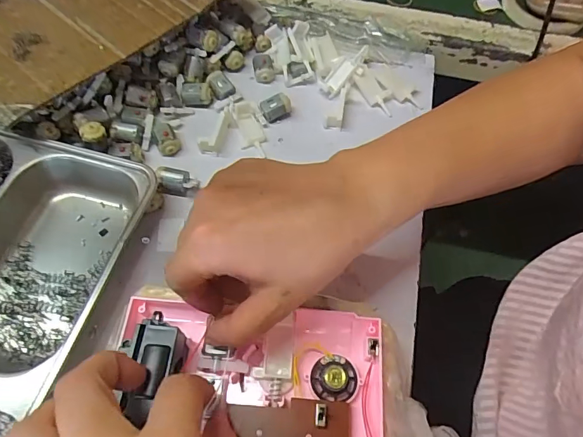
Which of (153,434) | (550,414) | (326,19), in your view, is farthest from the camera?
(326,19)

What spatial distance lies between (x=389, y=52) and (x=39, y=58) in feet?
1.083

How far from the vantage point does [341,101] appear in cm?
42.1

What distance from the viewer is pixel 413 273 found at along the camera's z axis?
33.3cm

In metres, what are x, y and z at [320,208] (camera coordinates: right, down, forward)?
(0.015, -0.005, 0.214)

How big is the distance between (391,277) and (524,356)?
0.407 feet

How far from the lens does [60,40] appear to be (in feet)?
1.175

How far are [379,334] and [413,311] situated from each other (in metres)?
0.064

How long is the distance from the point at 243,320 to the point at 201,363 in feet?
0.179

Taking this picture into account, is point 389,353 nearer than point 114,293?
Yes

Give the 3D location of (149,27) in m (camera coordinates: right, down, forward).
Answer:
(-0.126, -0.170, 0.378)

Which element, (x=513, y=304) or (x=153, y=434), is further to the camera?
(x=513, y=304)

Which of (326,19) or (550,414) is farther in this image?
(326,19)

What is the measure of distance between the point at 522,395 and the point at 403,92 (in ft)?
0.938

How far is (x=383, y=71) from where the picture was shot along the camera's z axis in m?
0.447

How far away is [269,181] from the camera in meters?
0.228

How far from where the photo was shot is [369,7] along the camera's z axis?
47.6 centimetres

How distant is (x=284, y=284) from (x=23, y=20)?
1.107 ft

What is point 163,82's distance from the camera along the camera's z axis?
16.11 inches

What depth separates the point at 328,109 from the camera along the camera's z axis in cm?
41.8

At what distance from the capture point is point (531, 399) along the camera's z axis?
0.305m

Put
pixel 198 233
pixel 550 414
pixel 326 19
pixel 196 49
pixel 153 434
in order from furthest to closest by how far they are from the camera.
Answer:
pixel 326 19 > pixel 196 49 > pixel 550 414 > pixel 198 233 > pixel 153 434

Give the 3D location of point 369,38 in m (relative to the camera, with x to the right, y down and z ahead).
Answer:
(0.083, -0.192, 0.454)
